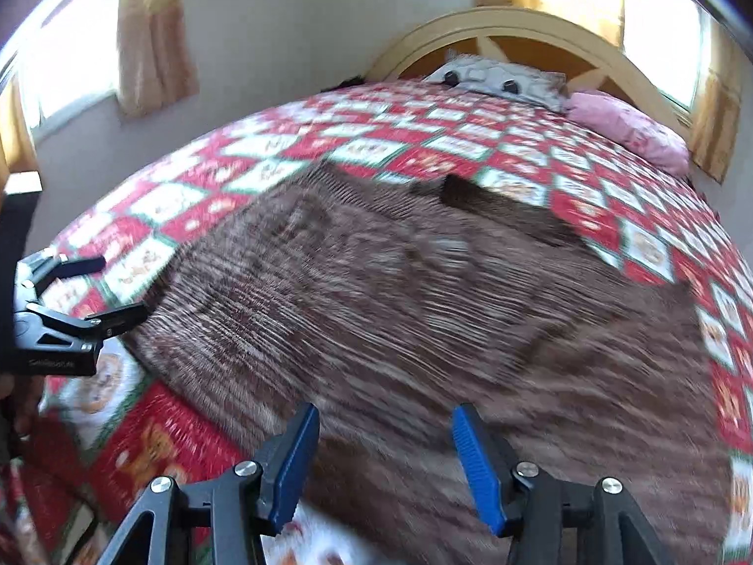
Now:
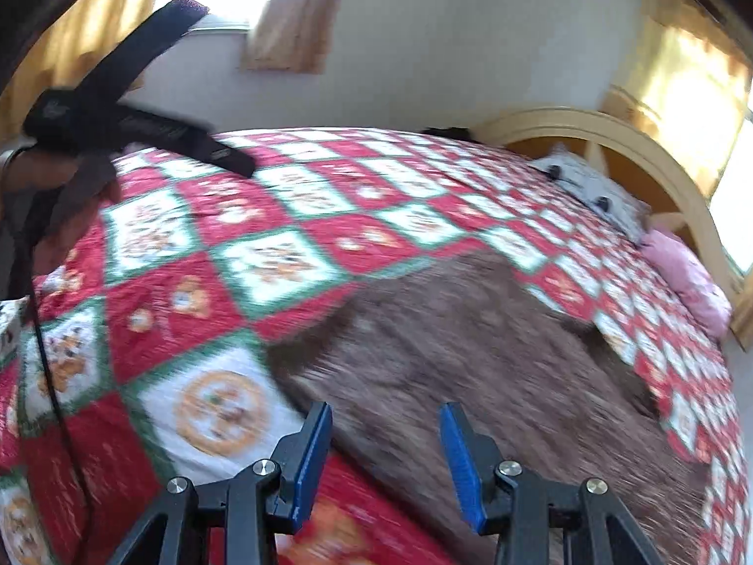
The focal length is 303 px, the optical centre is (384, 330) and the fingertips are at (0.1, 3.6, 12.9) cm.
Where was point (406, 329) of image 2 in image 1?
[204, 263]
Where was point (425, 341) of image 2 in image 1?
[220, 266]
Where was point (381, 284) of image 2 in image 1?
[191, 241]
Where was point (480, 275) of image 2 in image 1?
[291, 188]
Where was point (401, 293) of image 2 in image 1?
[203, 239]
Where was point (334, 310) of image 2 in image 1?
[161, 278]
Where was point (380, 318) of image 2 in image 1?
[186, 265]
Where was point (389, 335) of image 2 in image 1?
[193, 275]
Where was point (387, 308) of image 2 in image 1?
[191, 255]
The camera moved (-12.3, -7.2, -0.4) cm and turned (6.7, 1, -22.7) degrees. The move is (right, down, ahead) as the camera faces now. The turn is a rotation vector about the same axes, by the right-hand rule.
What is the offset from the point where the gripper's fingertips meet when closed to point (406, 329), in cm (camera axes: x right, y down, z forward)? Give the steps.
Same point in image 1: (204, 263)
Lens distortion: too large to triangulate
Estimated depth ≈ 19.7 cm
Right of the camera = (x − centre x) × depth / focal length = (406 − 384) × 19.7 / 303 = 1.4 cm
Down from the camera = (y − centre y) × depth / focal length = (329 − 330) × 19.7 / 303 = -0.1 cm
From the fingertips = (right, down, depth) − fingertips = (1.4, -0.1, 19.7) − (0.1, 3.6, 12.9) = (1.3, -3.7, 6.8) cm
Between the fingers? no
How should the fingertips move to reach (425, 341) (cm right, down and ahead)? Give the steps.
Same point in image 1: (220, 266)
Lens distortion: too large to triangulate
Estimated depth ≈ 19.6 cm
Right of the camera = (x − centre x) × depth / focal length = (425 − 384) × 19.6 / 303 = 2.7 cm
Down from the camera = (y − centre y) × depth / focal length = (341 − 330) × 19.6 / 303 = 0.7 cm
From the fingertips = (right, down, depth) − fingertips = (2.7, 0.7, 19.6) − (0.1, 3.6, 12.9) = (2.6, -2.9, 6.7) cm
Between the fingers? no
